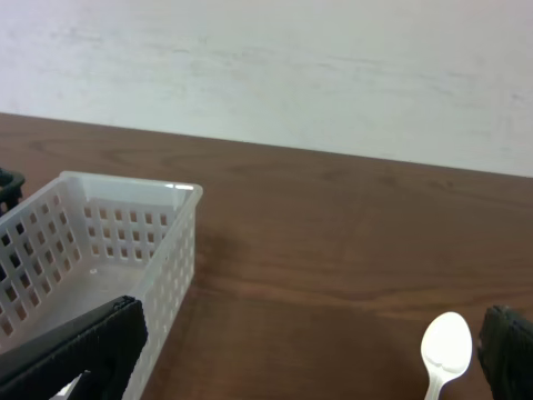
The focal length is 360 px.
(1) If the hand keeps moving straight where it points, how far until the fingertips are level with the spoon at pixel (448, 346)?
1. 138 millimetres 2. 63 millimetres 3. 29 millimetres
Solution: 1
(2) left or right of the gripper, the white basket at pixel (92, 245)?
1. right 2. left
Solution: 2
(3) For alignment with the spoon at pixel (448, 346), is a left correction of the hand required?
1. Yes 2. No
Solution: 2
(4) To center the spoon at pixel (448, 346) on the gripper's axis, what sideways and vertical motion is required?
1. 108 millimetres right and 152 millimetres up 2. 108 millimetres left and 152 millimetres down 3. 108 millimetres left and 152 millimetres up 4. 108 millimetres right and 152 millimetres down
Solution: 4
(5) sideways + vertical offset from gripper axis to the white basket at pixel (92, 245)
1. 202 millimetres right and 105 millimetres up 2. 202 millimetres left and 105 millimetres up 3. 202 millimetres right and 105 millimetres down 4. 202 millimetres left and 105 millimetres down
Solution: 4
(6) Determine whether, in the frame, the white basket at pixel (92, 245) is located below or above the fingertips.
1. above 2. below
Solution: 1
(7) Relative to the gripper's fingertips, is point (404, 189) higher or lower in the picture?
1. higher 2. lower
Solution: 1
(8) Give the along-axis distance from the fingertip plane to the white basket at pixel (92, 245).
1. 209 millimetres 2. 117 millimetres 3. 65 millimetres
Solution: 1
